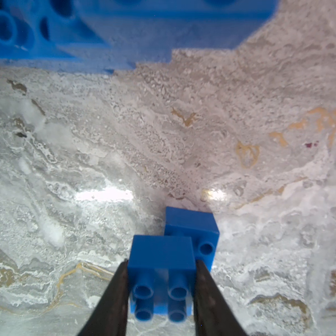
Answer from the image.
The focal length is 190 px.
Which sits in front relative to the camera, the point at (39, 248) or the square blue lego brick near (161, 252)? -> square blue lego brick near (161, 252)
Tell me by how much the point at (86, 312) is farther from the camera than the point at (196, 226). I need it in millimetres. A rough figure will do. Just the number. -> 42
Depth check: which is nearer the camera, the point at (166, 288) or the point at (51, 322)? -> point at (166, 288)
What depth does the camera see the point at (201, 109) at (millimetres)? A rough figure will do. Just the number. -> 108
